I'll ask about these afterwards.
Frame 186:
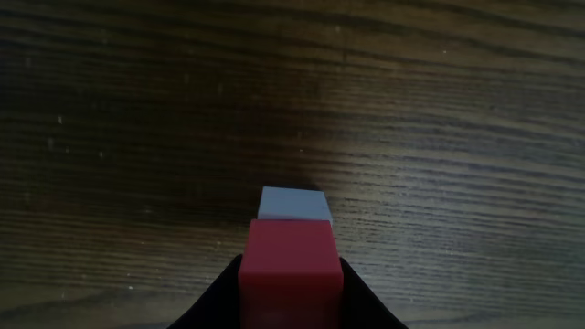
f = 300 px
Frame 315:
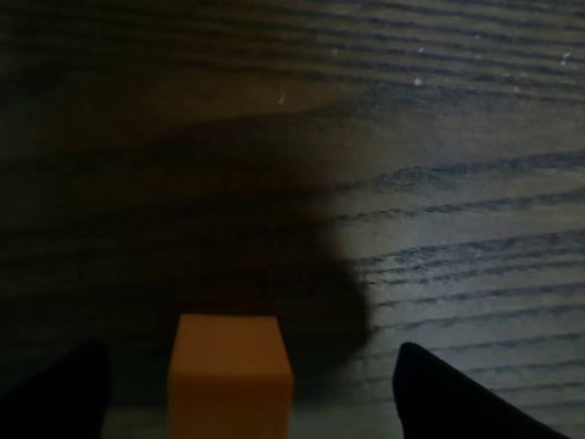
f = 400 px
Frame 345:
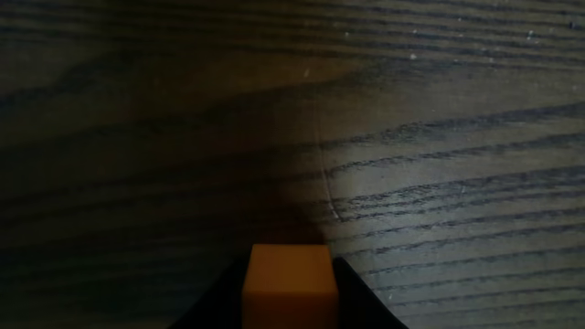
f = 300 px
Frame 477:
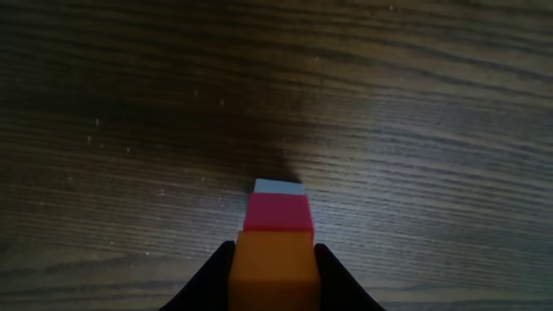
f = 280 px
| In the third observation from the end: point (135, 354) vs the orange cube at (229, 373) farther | Point (135, 354). |
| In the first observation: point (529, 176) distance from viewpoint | 126 millimeters. |
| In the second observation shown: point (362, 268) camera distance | 106 millimeters. |
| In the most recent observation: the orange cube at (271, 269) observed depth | 83 millimeters. |
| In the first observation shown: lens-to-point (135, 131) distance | 119 millimeters. |
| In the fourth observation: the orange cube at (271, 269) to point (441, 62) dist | 122 millimeters. |
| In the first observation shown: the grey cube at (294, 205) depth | 113 millimeters. |
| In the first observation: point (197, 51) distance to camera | 112 millimeters. |
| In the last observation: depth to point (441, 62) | 131 millimeters. |
